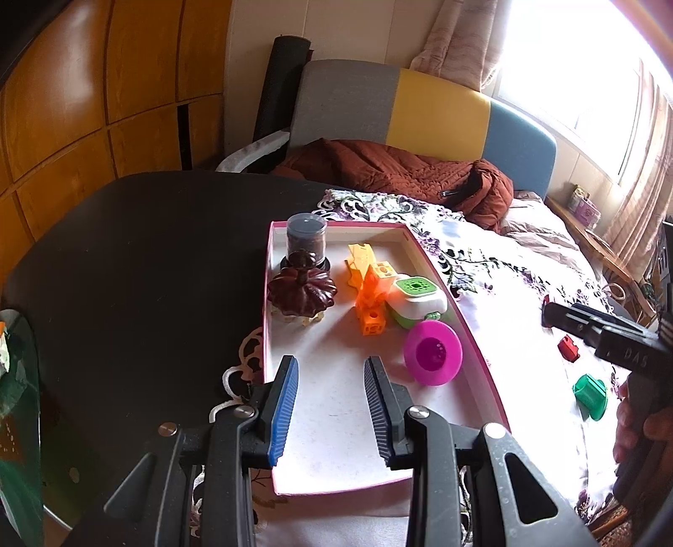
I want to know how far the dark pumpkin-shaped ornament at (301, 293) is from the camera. Its depth is about 9.1 in.
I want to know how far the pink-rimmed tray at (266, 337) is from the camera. Its depth is about 8.0 in.
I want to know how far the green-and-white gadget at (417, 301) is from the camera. Its depth is about 8.6 in.
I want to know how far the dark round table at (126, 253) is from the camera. Its depth is about 11.9 in.
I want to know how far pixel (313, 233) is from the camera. Its depth is about 10.0 in.
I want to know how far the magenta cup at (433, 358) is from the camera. Its depth is about 8.3 in.
